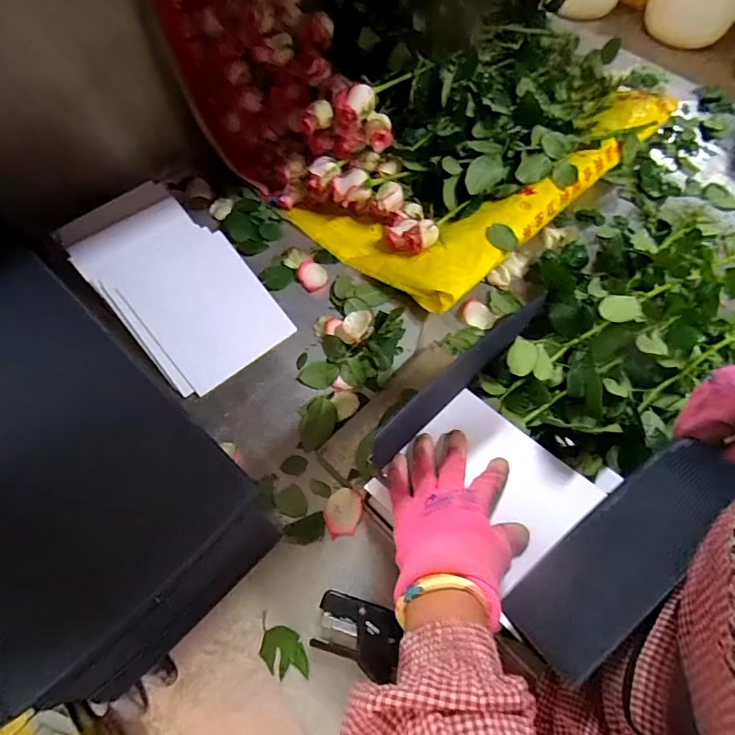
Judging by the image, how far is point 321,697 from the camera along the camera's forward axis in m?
0.429

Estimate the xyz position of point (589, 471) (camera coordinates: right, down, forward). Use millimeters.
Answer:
(220, 103, 452)

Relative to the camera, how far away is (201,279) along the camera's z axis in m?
0.618

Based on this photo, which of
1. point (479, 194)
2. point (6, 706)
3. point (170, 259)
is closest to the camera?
point (6, 706)

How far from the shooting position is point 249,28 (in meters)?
0.604

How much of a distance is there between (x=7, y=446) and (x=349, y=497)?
1.099ft

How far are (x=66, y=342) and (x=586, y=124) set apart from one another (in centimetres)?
88.6

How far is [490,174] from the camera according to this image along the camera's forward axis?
2.248ft

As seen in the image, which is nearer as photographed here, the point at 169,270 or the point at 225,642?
the point at 225,642

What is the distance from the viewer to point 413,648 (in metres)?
0.272

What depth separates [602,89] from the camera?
917 millimetres

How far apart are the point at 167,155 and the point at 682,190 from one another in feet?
2.927

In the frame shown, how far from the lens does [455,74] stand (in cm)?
74.1

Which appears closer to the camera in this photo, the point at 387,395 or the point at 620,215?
the point at 387,395

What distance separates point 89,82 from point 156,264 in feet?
0.961

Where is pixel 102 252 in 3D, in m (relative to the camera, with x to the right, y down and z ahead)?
(-0.353, -0.154, 0.606)

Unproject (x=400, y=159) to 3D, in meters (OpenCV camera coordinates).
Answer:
(0.050, -0.314, 0.686)

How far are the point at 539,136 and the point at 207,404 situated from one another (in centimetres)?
64.3

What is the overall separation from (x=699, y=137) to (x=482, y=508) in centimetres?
90.5

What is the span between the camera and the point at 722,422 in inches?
13.48

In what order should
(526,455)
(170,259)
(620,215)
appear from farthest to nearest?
(620,215) > (170,259) > (526,455)

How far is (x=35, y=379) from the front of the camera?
0.453 meters
